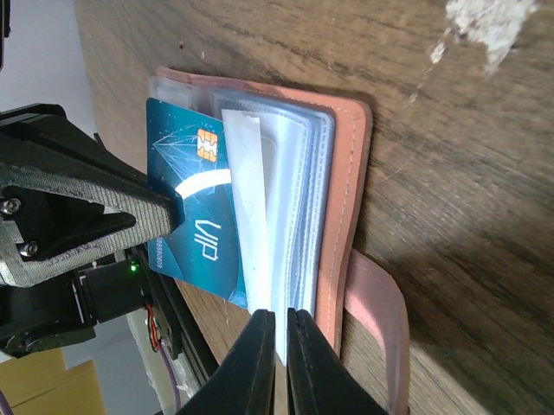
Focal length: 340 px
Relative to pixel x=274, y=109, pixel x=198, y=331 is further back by 21.4 cm.
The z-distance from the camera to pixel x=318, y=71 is 9.3 cm.
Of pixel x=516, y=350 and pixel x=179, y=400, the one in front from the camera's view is pixel x=516, y=350.
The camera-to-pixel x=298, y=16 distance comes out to 9.5 cm.
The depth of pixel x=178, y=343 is 35.0 cm.
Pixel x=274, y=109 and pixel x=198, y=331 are 26.8 cm apart.
